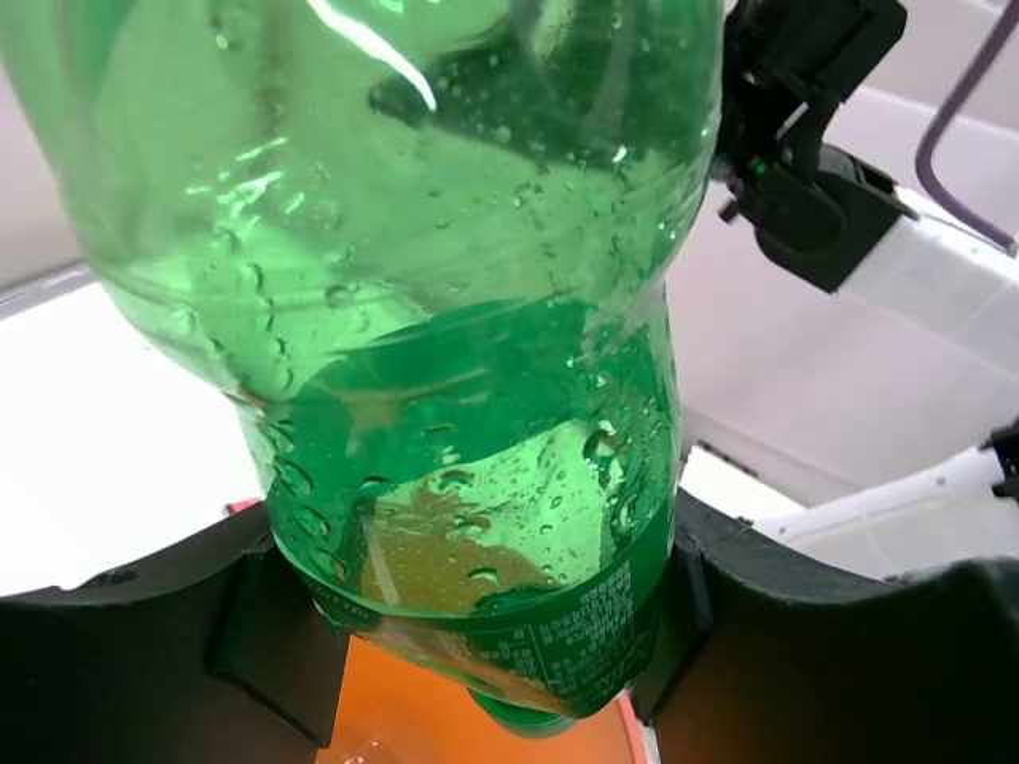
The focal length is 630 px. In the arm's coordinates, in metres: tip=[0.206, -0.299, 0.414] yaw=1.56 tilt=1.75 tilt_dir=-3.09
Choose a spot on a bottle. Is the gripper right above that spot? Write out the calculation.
Bottle: at (398, 218)
Spot straight below the gripper: below the picture
Gap right in the picture: about -0.032 m
Gap up in the picture: about -0.044 m (as if seen from straight overhead; perspective puts the point's pixel above the landing spot)
Picture right, in the arm's axes = (cos(yaw), sin(yaw)) = (cos(1.56), sin(1.56)) = (0.011, 1.000)
Picture up, in the arm's axes = (-sin(yaw), cos(yaw)) = (-1.000, 0.011)
Move = gap right * picture right + gap up * picture up = -0.032 * (0.011, 1.000) + (-0.044) * (-1.000, 0.011) = (0.044, -0.032) m
Target = tip + move = (0.206, -0.299) + (0.044, -0.032) = (0.250, -0.331) m
Distance to move = sqrt(0.044^2 + (-0.032)^2) = 0.054 m
Lined up (within 0.02 m)? 0.054 >= 0.02, so no
